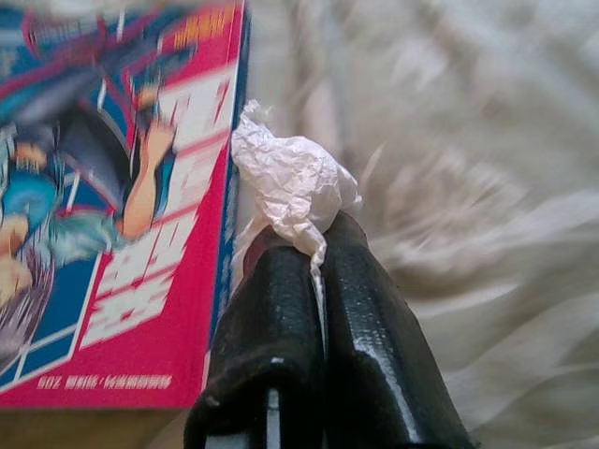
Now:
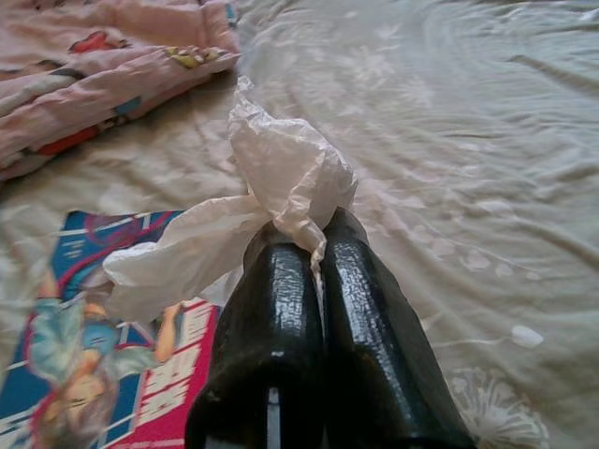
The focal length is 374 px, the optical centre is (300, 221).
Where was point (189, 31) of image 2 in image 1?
out of view
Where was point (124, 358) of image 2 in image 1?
[68, 232]
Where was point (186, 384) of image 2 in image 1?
[168, 280]
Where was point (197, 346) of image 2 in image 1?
[192, 214]
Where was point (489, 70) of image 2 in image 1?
out of view
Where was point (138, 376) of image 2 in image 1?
[88, 262]
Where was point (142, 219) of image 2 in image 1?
[115, 19]
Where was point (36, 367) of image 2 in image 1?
out of view
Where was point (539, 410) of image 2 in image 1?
out of view
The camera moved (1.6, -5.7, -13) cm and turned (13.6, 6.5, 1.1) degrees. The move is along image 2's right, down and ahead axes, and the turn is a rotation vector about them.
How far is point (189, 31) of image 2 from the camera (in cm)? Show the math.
Match in image 1: out of view, so can't triangulate
Estimated depth ≈ 50.6 cm
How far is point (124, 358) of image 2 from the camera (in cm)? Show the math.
Match in image 1: (68, 232)
Lens distortion: small
Corrected for the turn = (68, 232) rotated by (-13.6, -6.5, -1.1) degrees = (-5, 334)
Disparity in x = -5 - 124 = -129 px
Pixels from centre = -5 - 300 = -305 px
Depth = (focal length × move right - pixels from centre × move ahead) / disparity = (374 × 1.6 - (-305) × (-13)) / (-129) = (598.4 - 3965) / (-129) = -3366.6 / (-129) = 26.1 cm
